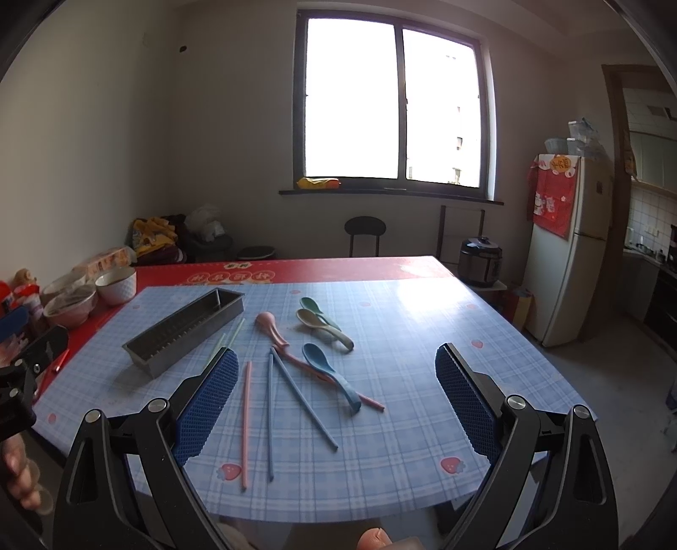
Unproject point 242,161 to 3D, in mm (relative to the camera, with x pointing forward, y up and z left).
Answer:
(1391, 723, 552)

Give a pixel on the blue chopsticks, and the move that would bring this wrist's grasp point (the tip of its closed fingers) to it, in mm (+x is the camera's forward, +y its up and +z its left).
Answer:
(299, 394), offset (212, -122, 50)

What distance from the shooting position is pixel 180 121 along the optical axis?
4.048 feet

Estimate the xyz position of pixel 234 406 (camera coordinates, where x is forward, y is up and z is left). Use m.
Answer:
(0.318, -0.176, 0.140)

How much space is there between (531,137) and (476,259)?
119.8cm

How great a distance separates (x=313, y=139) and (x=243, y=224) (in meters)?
0.702

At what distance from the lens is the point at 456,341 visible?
45.5 cm

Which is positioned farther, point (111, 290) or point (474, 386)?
point (111, 290)

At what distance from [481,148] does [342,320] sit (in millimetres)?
1838

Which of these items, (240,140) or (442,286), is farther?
(240,140)

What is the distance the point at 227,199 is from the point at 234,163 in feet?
0.739

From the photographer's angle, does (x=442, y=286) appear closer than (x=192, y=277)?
Yes

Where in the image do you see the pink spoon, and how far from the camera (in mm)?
[271,328], 492 mm

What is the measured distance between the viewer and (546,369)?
0.339 meters

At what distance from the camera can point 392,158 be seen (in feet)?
5.182

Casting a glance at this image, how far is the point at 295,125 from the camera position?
1383 mm

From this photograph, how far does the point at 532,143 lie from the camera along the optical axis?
1358 mm

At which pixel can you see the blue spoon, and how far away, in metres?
(330, 372), 0.370 metres

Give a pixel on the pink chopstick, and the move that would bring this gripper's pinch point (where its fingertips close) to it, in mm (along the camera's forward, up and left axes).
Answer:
(246, 423), offset (157, -146, 114)

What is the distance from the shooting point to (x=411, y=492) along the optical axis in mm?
201

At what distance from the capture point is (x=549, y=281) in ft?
4.467
